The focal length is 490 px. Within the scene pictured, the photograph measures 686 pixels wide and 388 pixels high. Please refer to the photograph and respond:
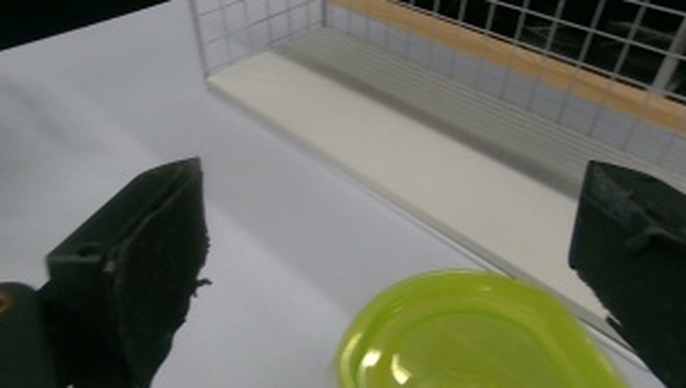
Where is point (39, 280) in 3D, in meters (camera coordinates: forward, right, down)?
(0.289, -0.179, 0.051)

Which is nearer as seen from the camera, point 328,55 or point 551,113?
point 551,113

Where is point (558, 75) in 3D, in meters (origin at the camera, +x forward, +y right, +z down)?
(0.501, 0.223, -0.123)

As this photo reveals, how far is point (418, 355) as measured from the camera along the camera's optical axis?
0.648 feet

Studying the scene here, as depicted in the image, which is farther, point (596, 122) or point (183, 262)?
point (596, 122)

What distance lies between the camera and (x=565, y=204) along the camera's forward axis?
1.056 ft

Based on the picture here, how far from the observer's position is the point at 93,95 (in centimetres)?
43.6

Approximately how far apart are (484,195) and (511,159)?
4.7cm

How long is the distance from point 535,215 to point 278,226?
0.166 meters

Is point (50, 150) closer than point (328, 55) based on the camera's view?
Yes

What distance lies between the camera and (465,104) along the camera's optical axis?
0.406 meters

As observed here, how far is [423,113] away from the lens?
0.396 m

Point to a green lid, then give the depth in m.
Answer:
(488, 364), 0.195 m

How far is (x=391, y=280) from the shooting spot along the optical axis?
295mm

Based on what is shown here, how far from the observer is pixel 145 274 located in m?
0.072

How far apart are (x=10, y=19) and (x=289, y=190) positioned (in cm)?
45.9

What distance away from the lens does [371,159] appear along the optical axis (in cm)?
35.5
